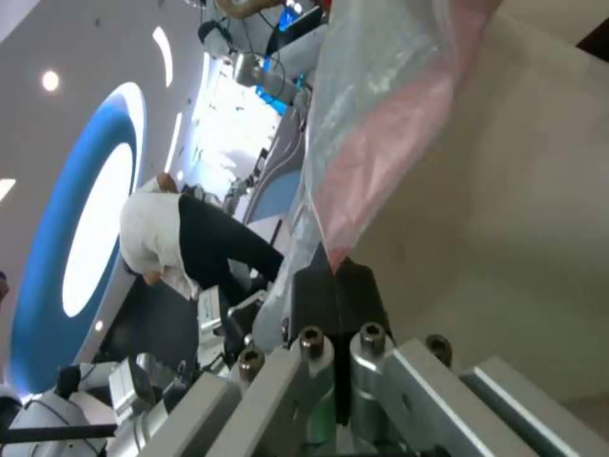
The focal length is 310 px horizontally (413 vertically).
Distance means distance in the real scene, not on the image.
As the crow flies, pixel x=329, y=221 to pixel x=336, y=237 is 0.2 inches.
Relative to the camera, pixel x=336, y=237 sits at a depth of 5.2 inches.
Measured from the camera, pixel x=283, y=90 is 69.6 inches away.
From the lens, pixel x=329, y=221 is about 5.2 inches away.
